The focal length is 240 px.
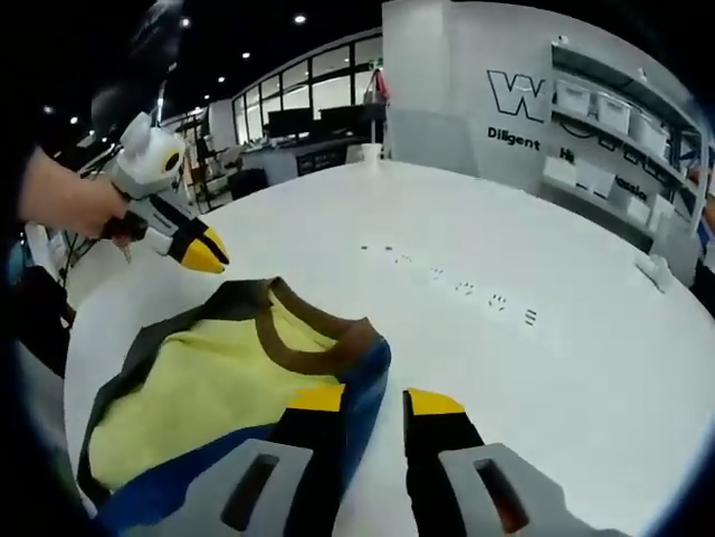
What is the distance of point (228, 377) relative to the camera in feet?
0.52

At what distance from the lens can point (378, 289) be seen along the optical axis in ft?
0.84

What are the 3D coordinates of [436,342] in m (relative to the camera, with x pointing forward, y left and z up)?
(0.199, -0.058, -0.056)

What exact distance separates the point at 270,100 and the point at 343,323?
5.83 meters

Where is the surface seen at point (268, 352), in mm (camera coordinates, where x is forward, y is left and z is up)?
(187, 90, -64)

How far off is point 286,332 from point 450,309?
0.16 metres

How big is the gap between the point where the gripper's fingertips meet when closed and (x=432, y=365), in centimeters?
6.8

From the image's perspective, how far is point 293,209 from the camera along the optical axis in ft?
1.51

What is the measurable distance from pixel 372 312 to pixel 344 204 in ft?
1.00

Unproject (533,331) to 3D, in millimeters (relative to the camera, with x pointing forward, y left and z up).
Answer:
(199, -168, -54)

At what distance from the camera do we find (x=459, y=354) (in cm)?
18.8

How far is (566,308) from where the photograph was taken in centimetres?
21.9

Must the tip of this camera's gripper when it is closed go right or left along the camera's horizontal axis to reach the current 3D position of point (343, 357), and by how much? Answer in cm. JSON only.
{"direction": "left", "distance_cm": 3.1}

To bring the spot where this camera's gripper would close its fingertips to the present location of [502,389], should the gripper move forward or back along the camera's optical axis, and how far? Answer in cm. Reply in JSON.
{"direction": "forward", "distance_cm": 2.8}

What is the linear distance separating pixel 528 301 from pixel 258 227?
448 mm

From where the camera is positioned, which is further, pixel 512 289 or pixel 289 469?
pixel 512 289

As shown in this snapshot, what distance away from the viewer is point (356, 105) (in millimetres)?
2490

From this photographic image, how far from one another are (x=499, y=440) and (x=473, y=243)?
0.28m

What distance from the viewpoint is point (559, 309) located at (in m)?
0.22

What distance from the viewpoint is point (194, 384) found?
0.14m

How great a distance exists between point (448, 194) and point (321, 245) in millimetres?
357

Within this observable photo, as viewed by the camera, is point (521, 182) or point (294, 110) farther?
point (294, 110)

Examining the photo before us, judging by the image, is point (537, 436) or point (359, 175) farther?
point (359, 175)

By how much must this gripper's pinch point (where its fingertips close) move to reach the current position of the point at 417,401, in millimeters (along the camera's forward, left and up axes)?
(-36, -9, 3)

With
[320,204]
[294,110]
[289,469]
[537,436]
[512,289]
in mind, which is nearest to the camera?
[289,469]

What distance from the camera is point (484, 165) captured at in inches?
77.56

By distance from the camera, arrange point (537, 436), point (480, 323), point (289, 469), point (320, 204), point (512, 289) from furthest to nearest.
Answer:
point (320, 204) > point (512, 289) > point (480, 323) > point (537, 436) > point (289, 469)
